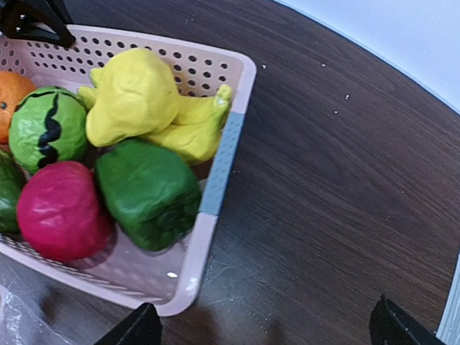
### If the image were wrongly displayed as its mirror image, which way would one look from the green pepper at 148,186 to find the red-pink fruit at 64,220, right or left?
right

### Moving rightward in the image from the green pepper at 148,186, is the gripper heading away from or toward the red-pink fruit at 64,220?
away from

